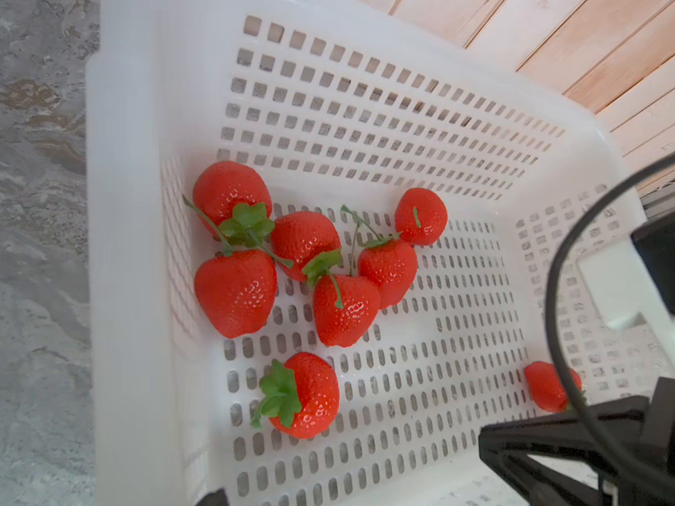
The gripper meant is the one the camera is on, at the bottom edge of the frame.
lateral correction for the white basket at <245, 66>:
left
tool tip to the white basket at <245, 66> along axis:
13.3 centimetres
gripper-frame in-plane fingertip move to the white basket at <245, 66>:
left 5.9 centimetres, then up 9.3 centimetres
